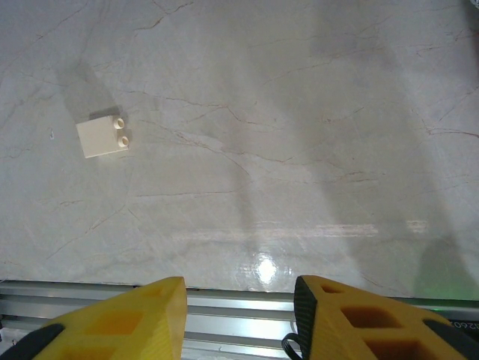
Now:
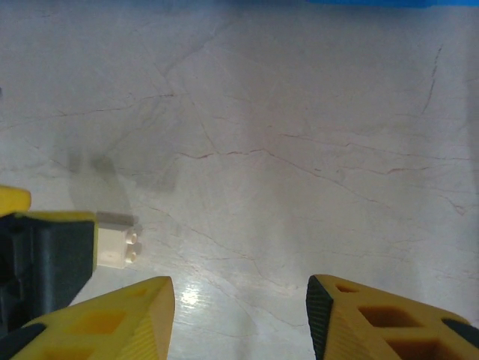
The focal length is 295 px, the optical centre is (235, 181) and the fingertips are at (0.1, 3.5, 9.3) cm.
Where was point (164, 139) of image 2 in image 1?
[121, 22]
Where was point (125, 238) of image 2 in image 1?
[112, 122]
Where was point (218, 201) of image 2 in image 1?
[181, 61]
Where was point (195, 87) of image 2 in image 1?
out of view
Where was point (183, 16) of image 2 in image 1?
out of view
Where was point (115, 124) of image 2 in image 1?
[80, 26]
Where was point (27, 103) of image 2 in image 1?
[13, 39]
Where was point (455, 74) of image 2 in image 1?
out of view
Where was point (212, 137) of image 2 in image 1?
[158, 1]
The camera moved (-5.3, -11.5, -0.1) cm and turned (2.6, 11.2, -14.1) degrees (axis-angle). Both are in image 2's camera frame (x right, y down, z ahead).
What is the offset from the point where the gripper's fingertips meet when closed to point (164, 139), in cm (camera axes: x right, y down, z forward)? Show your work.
In image 1: (121, 22)
Lens distortion: small
Corrected for the turn = (121, 22) rotated by (-2.6, -11.2, 14.1) degrees = (98, -5)
Shift in y = -5 − 139 = -144 px
Pixels from centre = -5 − 181 = -186 px
Depth = (focal length × move down − pixels from centre × move ahead) ÷ shift = (295 × (-11.5) − (-186) × (-0.1)) ÷ (-144) = (-3392.5 − 18.6) ÷ (-144) = -3411.1 ÷ (-144) = 23.7 cm
Right of the camera = (x − centre x) × depth ÷ focal length = (164 − 235) × 23.7 ÷ 295 = -5.7 cm
Down from the camera = (y − centre y) × depth ÷ focal length = (139 − 181) × 23.7 ÷ 295 = -3.4 cm
Offset = (right, down, depth) − fingertips = (-5.7, -3.4, 23.7) − (0.1, 3.5, 9.3) = (-5.8, -6.9, 14.4) cm
Between the fingers? no
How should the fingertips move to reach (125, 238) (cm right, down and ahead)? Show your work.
In image 1: (112, 122)
Lens distortion: small
Corrected for the turn = (112, 122) rotated by (-2.6, -11.2, 14.1) degrees = (59, 92)
Shift in y = 92 − 238 = -146 px
Pixels from centre = 92 − 181 = -89 px
Depth = (focal length × move down − pixels from centre × move ahead) ÷ shift = (295 × (-11.5) − (-89) × (-0.1)) ÷ (-146) = (-3392.5 − 8.9) ÷ (-146) = -3401.4 ÷ (-146) = 23.3 cm
Right of the camera = (x − centre x) × depth ÷ focal length = (125 − 235) × 23.3 ÷ 295 = -8.7 cm
Down from the camera = (y − centre y) × depth ÷ focal length = (238 − 181) × 23.3 ÷ 295 = 4.5 cm
Offset = (right, down, depth) − fingertips = (-8.7, 4.5, 23.3) − (0.1, 3.5, 9.3) = (-8.8, 1.0, 14.0) cm
Between the fingers? no
